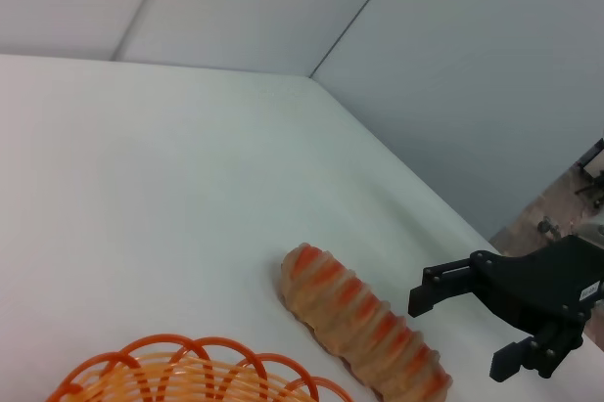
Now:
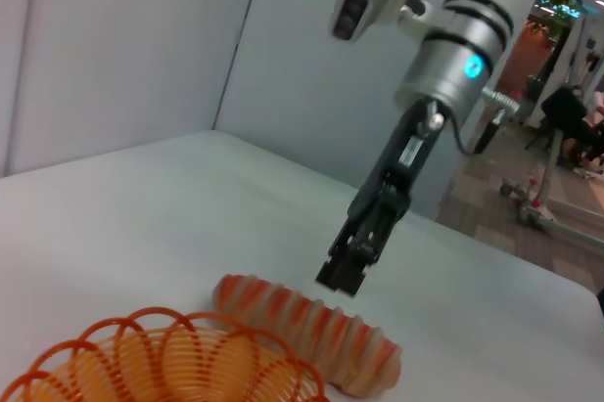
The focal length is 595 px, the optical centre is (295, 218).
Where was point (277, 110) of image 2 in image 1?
[381, 81]
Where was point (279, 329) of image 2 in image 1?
[342, 318]
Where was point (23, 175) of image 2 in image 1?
[129, 65]
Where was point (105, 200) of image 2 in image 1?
[200, 118]
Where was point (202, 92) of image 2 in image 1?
[316, 38]
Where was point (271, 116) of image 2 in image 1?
[372, 86]
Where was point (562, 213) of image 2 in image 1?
hidden
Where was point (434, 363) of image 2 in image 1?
[468, 400]
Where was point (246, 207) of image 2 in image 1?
[325, 172]
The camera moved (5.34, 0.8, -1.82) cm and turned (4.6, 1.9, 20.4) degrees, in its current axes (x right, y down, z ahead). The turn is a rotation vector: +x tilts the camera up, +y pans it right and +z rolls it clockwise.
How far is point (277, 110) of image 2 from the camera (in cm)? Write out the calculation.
Same point in image 1: (381, 81)
Lens distortion: small
Without the rotation = (381, 81) rotated by (-4.6, -1.9, -20.4) degrees = (316, 112)
Parallax in x = 316 - 277 = 39 px
Pixels from centre = 316 - 295 = 21 px
Depth = (focal length * move right - pixels from centre * move ahead) / parallax = (595 * 5.34 - 21 * (-1.82)) / 39 = (3177.3 - (-38.22)) / 39 = 3215.52 / 39 = 82.4 cm
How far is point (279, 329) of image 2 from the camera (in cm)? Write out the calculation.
Same point in image 1: (342, 318)
Lens distortion: small
Without the rotation = (342, 318) rotated by (-4.6, -1.9, -20.4) degrees = (364, 347)
Parallax in x = 364 - 279 = 85 px
Pixels from centre = 364 - 295 = 69 px
Depth = (focal length * move right - pixels from centre * move ahead) / parallax = (595 * 5.34 - 69 * (-1.82)) / 85 = (3177.3 - (-125.58)) / 85 = 3302.88 / 85 = 38.9 cm
